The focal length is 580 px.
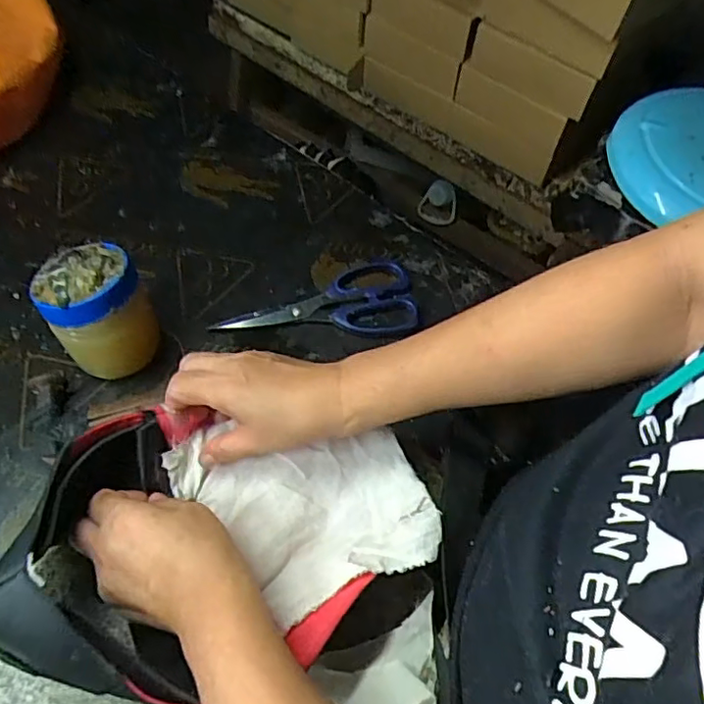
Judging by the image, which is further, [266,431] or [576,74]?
[576,74]

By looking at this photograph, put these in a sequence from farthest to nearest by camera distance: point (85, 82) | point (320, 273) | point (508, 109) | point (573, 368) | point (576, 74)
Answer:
point (508, 109), point (576, 74), point (85, 82), point (320, 273), point (573, 368)

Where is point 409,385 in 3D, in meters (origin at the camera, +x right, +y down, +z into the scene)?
(0.035, 0.021, 0.360)

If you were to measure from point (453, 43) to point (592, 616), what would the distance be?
98.4 centimetres

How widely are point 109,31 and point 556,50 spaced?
1.996 ft

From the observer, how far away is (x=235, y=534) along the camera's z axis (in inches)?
15.67

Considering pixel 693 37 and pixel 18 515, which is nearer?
pixel 18 515

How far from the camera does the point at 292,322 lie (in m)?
0.539

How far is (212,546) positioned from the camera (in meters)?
0.339

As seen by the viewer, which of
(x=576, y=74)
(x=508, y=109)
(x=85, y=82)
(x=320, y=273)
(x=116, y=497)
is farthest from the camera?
(x=508, y=109)

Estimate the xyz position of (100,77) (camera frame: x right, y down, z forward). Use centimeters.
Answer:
(-31.2, -34.1, 72.3)

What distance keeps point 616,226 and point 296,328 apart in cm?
49.9

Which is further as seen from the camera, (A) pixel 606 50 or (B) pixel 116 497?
(A) pixel 606 50

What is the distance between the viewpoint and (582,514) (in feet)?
0.876

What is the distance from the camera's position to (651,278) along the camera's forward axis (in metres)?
0.300

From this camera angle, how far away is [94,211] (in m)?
0.617

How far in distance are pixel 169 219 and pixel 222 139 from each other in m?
0.137

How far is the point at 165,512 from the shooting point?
0.357m

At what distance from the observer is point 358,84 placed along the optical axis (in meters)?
1.192

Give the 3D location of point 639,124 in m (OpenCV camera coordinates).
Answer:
(0.377, -0.299, 0.763)

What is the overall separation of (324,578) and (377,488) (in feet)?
0.239

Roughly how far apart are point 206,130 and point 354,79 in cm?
59.8

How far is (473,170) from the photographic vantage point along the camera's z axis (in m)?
1.115
